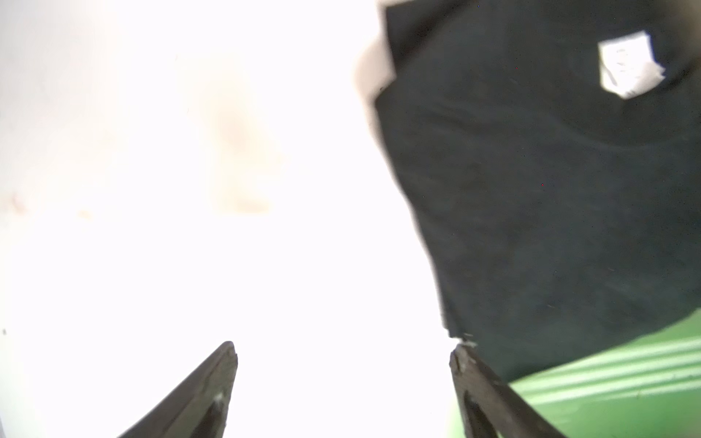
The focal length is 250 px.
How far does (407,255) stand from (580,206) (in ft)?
0.372

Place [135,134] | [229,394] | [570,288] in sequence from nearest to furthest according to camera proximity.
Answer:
[229,394]
[135,134]
[570,288]

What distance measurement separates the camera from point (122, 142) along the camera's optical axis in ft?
0.466

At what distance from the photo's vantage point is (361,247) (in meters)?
0.158

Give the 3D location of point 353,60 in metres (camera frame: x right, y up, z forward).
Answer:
(0.003, 0.087, 0.146)

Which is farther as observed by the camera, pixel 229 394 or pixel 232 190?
pixel 232 190

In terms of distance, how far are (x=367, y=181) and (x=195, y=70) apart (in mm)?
117

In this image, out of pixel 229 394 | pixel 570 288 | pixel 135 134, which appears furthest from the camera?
pixel 570 288

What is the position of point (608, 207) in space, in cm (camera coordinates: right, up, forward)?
(16.8, 0.5, 15.7)

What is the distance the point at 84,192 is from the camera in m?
0.143

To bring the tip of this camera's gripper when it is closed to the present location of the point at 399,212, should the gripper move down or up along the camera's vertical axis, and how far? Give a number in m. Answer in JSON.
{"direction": "up", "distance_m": 0.052}

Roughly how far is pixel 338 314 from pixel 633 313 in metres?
0.204

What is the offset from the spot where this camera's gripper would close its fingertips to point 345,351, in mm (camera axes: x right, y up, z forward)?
(-1, -36, 70)

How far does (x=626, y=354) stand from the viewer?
7.11 inches

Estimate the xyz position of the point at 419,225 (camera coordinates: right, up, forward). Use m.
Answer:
(0.046, -0.006, 0.157)

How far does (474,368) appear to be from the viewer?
0.079 m

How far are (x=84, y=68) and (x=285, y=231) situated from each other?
0.140m

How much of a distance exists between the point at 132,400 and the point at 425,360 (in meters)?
0.194

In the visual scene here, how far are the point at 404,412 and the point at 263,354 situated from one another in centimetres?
10.6

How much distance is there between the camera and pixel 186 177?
14.7 centimetres

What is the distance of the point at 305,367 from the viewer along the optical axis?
0.538 feet

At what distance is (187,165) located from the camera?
0.479ft

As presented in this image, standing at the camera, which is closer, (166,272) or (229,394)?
(229,394)

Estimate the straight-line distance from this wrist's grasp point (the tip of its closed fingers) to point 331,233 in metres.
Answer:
0.073

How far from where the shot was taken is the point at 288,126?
5.81 inches

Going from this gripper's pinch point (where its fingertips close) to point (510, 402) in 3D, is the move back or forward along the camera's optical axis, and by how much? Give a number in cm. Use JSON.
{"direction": "back", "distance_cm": 2.9}

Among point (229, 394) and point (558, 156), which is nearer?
point (229, 394)
